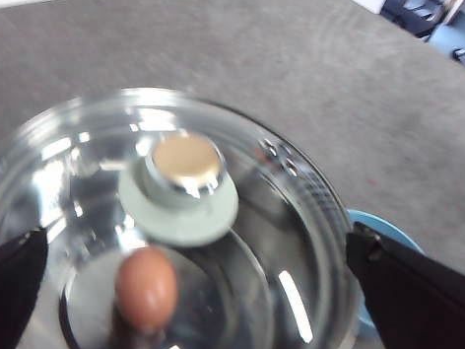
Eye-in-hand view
Which direction, left or right, aligns the end effector with the reddish-brown egg near (146,286)?
Answer:
Left.
In gripper-forward terms, how far away is the reddish-brown egg near (146,286) from the tips?
Answer:
~138 millimetres.
